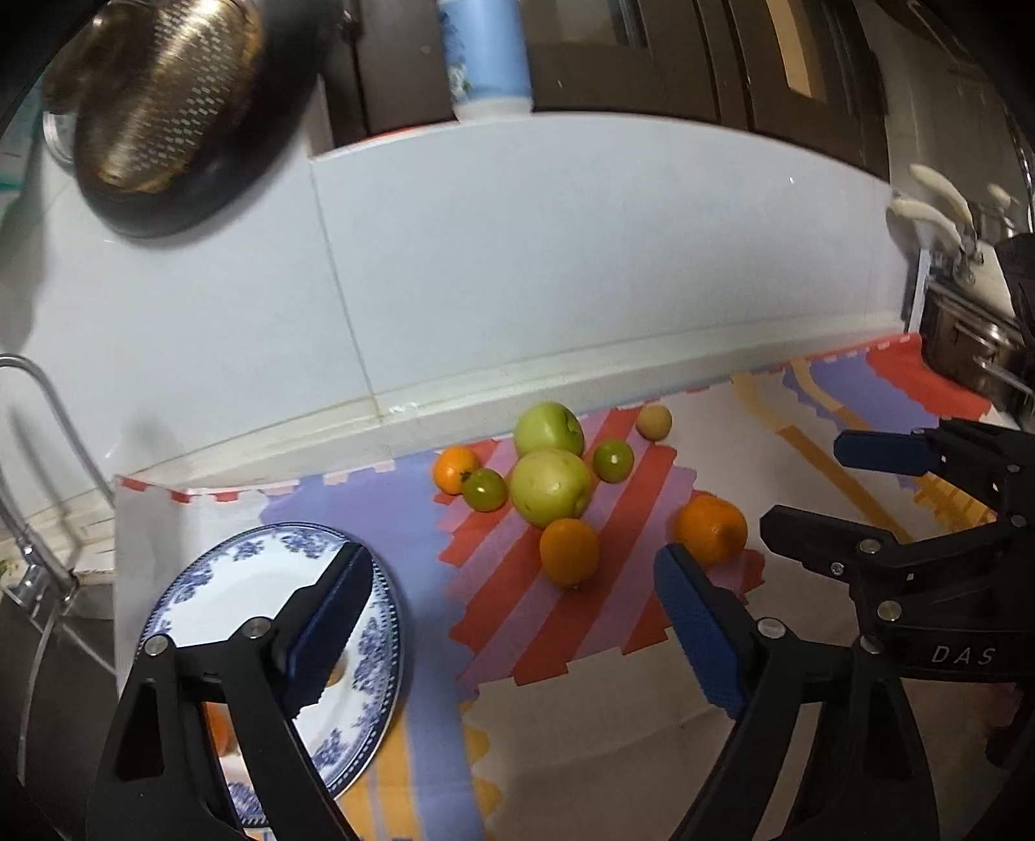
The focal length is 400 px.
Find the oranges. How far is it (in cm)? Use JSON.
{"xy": [570, 550], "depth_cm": 19.8}
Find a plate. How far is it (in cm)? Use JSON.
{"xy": [214, 589], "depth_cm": 21.6}
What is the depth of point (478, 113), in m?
0.207
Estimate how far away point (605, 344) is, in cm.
31.3
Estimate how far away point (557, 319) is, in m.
0.293
